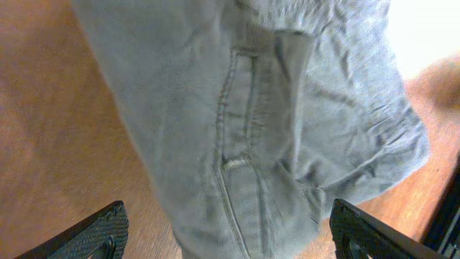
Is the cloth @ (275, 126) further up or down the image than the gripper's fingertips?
Up.
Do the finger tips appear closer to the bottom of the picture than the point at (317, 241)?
No.
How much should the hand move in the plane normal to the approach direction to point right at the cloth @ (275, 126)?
Right by 4.6 centimeters and down by 3.0 centimeters.
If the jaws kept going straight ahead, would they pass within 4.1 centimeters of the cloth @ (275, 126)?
No.
